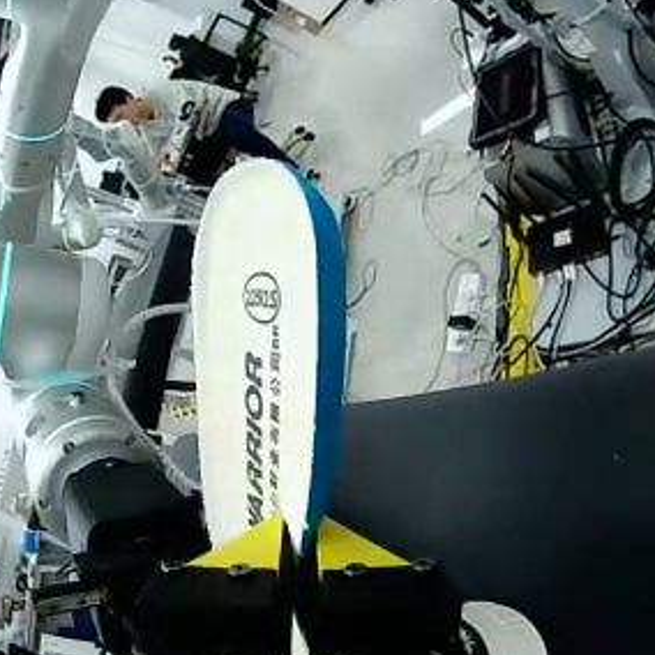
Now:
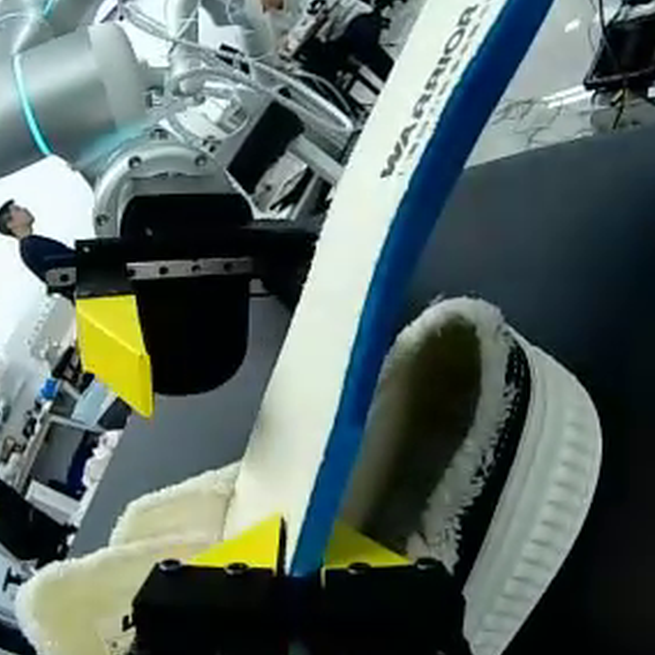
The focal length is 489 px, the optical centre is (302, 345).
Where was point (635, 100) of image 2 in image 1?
[523, 148]
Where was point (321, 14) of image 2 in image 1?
[194, 117]
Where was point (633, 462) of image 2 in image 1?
out of view
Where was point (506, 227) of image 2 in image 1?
[460, 483]
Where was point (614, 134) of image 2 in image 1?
[546, 383]
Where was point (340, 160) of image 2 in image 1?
hidden
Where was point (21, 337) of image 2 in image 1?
out of view
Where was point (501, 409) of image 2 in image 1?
out of view
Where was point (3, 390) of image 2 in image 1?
out of view
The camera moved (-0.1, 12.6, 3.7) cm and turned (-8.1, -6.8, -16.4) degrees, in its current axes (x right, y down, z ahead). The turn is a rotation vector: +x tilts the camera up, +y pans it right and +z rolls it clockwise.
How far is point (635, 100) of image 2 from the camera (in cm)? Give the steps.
Match in image 1: (523, 148)
Lens distortion: too large to triangulate
Estimated depth ≈ 69.9 cm
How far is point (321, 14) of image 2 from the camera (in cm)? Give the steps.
Match in image 1: (194, 117)
Lens distortion: too large to triangulate
Estimated depth ≈ 195.2 cm
